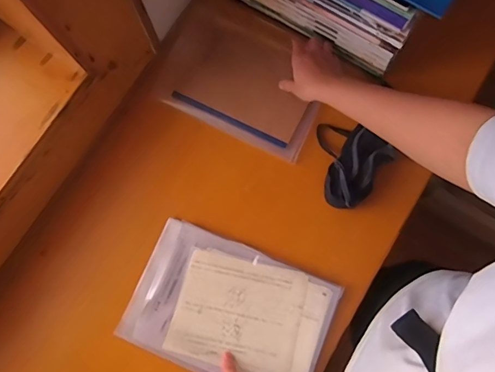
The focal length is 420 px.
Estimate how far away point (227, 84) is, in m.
0.69
